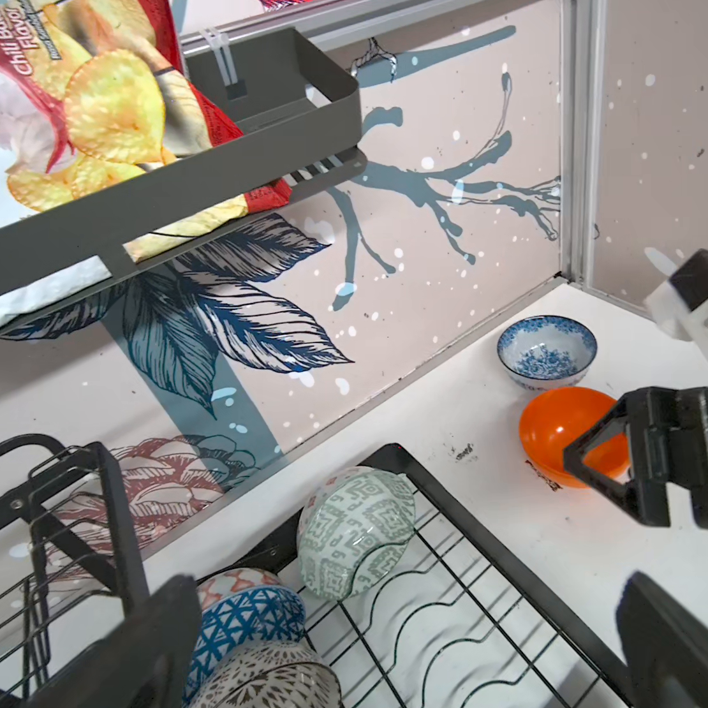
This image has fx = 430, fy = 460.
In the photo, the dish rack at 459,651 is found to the right of the gripper.
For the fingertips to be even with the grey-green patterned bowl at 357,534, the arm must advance 0.23 m.
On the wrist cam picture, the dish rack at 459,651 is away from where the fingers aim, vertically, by 0.29 m down.
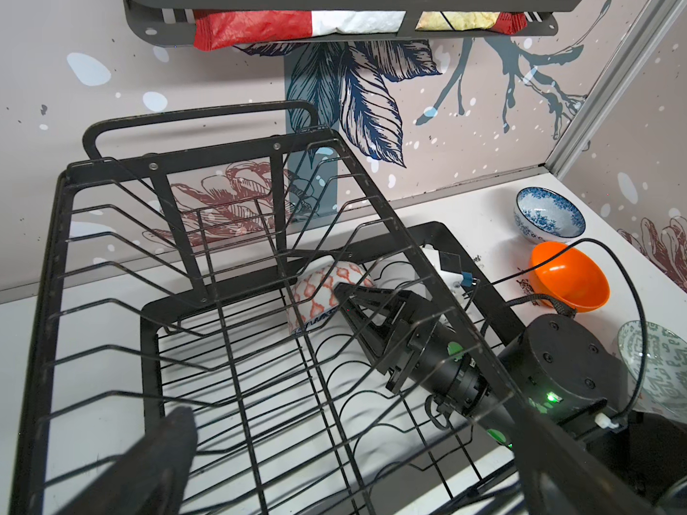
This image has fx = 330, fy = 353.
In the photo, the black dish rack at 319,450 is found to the left of the gripper.
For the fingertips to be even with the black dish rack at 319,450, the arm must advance 0.14 m.
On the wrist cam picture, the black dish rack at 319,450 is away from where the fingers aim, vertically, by 0.25 m down.
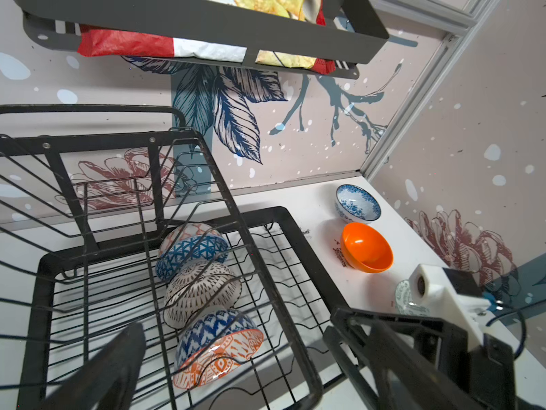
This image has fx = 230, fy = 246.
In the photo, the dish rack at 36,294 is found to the left of the gripper.
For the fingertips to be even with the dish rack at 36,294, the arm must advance 0.15 m.
